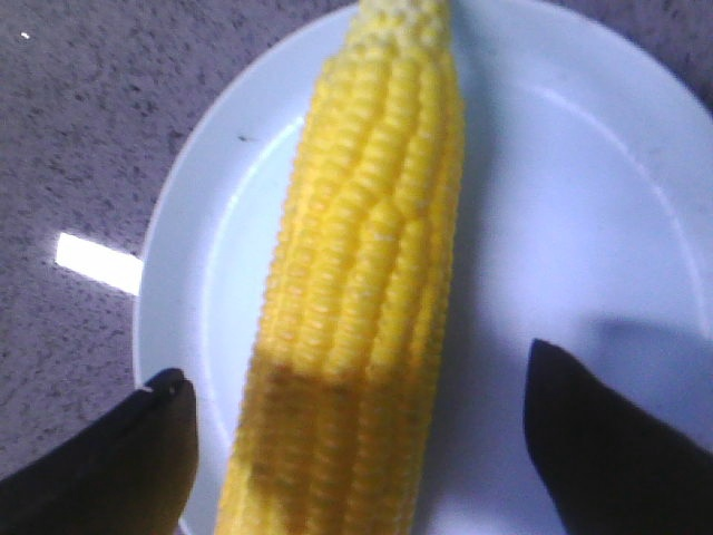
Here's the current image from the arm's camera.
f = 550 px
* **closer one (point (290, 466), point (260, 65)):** Point (290, 466)
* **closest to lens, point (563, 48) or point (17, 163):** Point (563, 48)
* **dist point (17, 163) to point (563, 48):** 25 cm
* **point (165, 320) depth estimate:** 19 cm
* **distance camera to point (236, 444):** 14 cm
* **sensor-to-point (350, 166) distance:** 13 cm
